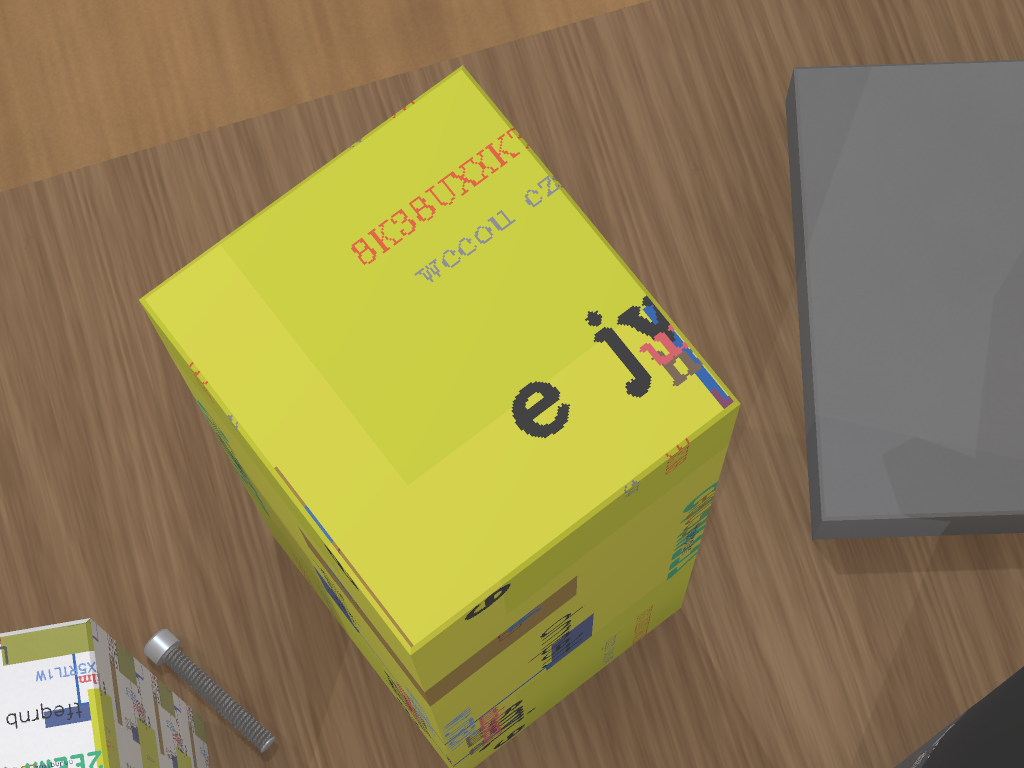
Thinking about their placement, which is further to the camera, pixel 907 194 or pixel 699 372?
pixel 907 194

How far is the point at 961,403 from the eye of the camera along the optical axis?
579 millimetres

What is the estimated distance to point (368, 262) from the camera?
407mm

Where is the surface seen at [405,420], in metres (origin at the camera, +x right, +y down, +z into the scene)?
(-0.017, 0.006, 0.400)

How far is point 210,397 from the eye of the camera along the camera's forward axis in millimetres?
412

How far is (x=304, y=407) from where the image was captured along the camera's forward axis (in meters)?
0.401

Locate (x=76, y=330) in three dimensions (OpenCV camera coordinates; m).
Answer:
(-0.106, -0.013, 0.613)

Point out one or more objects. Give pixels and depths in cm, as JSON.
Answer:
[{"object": "box", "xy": [456, 415], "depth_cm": 40.0}]

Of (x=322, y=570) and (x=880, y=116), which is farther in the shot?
(x=880, y=116)

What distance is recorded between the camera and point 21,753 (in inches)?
17.25

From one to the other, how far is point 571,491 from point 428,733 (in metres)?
0.170

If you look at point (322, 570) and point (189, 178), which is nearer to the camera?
point (322, 570)

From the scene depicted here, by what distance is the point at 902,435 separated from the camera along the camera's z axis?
0.578 m

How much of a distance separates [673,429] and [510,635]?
65mm

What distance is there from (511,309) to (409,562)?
0.044m

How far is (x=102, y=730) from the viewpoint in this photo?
439 millimetres

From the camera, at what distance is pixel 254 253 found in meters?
0.408

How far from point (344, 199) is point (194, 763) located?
0.628ft
